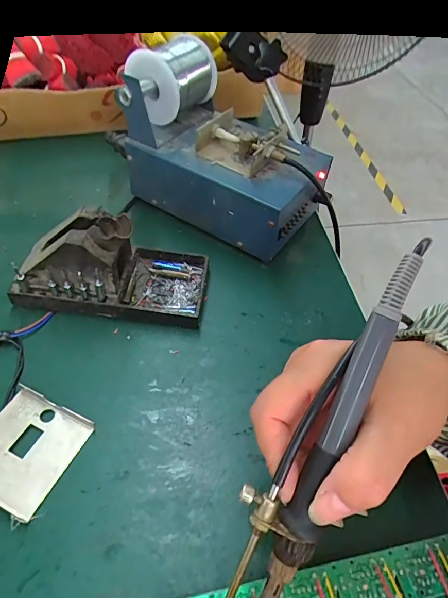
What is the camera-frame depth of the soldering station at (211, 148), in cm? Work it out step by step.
Opposite edges: (124, 66), (301, 227)
Physical size across the line of sight: about 24.4 cm
Size in pixels = sqrt((301 - 124)^2 + (227 - 66)^2) = 239 px
Focal length: about 400 px
Depth = focal length * physical size / size in pixels = 400 * 24.4 / 239 = 40.8 cm
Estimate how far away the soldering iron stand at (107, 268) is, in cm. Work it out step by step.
Opposite edges: (14, 272), (205, 295)
Physical size across the line of sight: about 16.6 cm
Size in pixels = sqrt((205 - 14)^2 + (295 - 272)^2) = 192 px
Depth = focal length * physical size / size in pixels = 400 * 16.6 / 192 = 34.6 cm
